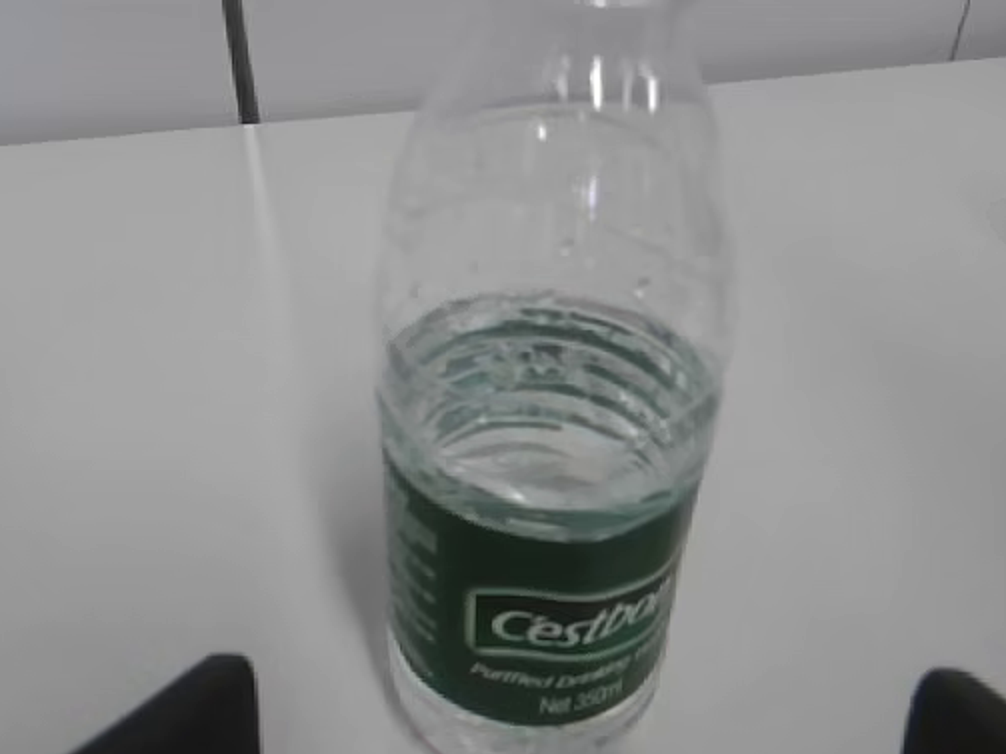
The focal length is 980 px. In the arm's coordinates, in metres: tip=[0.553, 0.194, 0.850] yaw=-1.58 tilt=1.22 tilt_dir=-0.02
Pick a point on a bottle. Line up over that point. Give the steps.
Bottle: at (545, 461)
Spot straight below the gripper: below the picture
Offset right in the picture: about -0.007 m
Offset up in the picture: about 0.044 m
Picture right, in the arm's axes = (cos(yaw), sin(yaw)) = (cos(-1.58), sin(-1.58)) = (-0.009, -1.000)
Picture up, in the arm's axes = (-sin(yaw), cos(yaw)) = (1.000, -0.009)
Move = offset right * picture right + offset up * picture up = -0.007 * (-0.009, -1.000) + 0.044 * (1.000, -0.009) = (0.044, 0.007) m
New position = tip + move = (0.553, 0.194) + (0.044, 0.007) = (0.597, 0.201) m
Length of the move = sqrt(0.044^2 + 0.007^2) = 0.045 m
Already lined up (within 0.02 m)? 0.045 >= 0.02, so no
